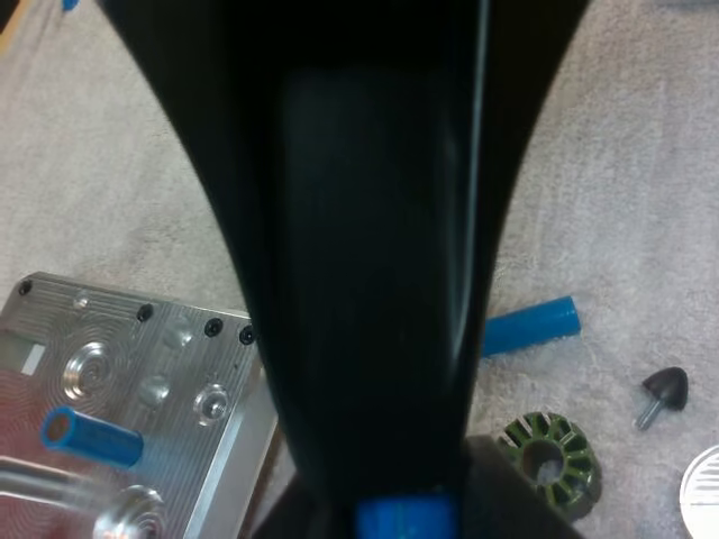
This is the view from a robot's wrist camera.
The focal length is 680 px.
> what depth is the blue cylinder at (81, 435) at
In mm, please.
297 mm.
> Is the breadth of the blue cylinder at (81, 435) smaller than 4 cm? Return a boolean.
True
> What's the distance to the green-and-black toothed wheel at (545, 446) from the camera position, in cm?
28.6 cm.
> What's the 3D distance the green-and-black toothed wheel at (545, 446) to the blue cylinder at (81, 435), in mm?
197 mm.
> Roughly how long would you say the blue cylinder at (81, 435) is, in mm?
48 mm.
